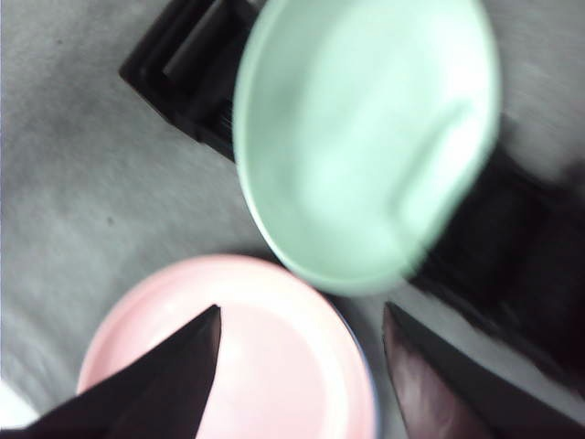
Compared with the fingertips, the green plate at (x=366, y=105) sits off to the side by four centimetres right.
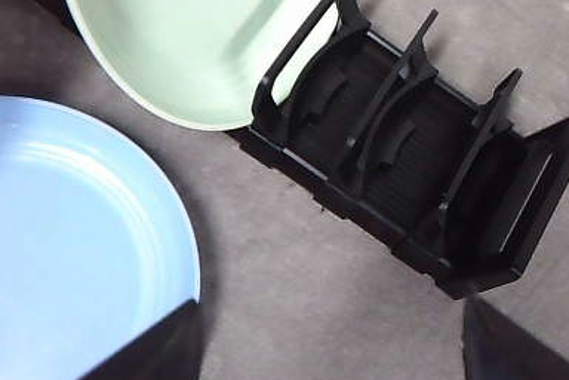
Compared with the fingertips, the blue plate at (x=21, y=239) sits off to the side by sixteen centimetres left.
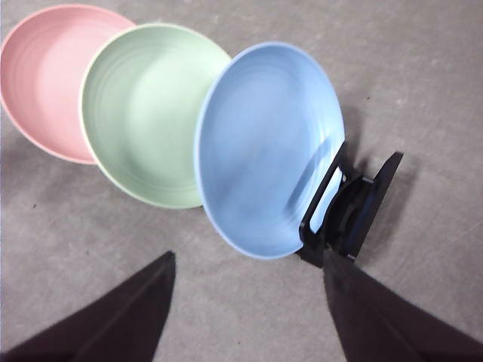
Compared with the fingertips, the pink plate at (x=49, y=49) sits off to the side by twenty-four centimetres left.
